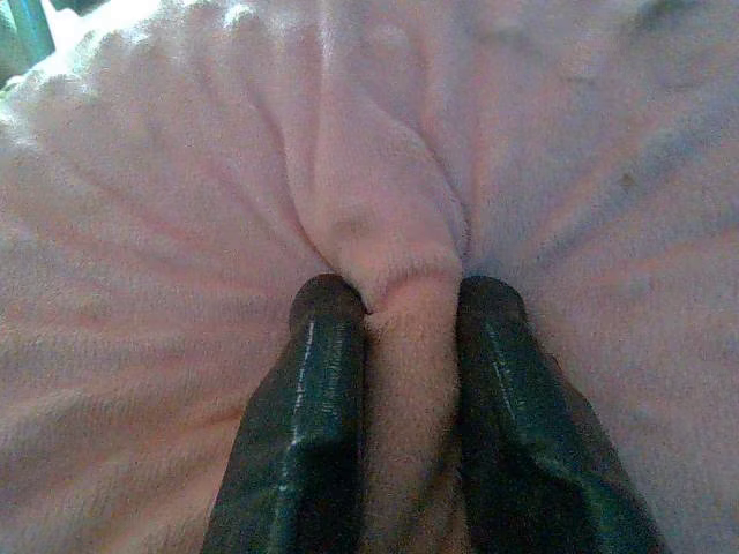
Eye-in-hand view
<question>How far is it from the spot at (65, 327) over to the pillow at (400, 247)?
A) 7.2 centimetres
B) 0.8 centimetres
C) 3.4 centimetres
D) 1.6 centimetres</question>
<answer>A)</answer>
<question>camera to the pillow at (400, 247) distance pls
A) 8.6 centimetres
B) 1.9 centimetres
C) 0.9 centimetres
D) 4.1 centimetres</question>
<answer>A)</answer>
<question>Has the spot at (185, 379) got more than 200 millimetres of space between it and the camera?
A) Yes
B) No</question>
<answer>B)</answer>
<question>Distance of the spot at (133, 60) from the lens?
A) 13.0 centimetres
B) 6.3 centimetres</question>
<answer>A)</answer>
